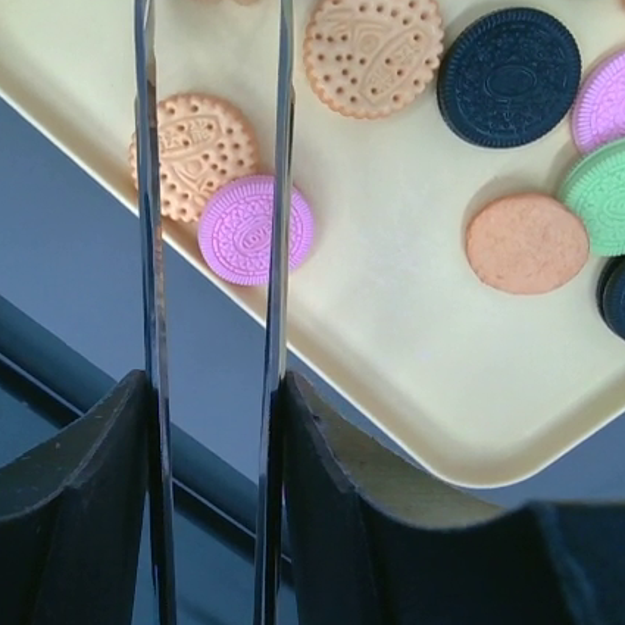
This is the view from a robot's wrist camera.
Tap the dotted cookie at <206, 137> on its side farthest from the round orange cookie at <372, 47>. Does it scoot right or left as the camera sees it? Answer: Right.
Facing the same way as the lens, would the tray at <487, 380> be off to your right or left? Answer: Right.
Which side of the round orange cookie at <372, 47>, right or left from the camera's view, is farther from the dotted cookie at <206, 137> for a hand to reach in? Answer: Right.
